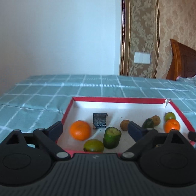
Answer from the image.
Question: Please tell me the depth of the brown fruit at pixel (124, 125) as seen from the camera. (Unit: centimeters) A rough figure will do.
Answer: 24 cm.

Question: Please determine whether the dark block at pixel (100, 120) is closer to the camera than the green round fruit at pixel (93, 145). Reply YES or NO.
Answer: NO.

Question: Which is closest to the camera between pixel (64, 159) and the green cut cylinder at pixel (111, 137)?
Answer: Pixel (64, 159).

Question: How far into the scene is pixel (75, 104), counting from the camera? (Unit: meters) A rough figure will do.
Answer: 0.33 m.

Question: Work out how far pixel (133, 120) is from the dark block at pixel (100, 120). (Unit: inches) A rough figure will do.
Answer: 4 in.

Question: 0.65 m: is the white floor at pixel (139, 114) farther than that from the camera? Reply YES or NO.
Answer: NO.

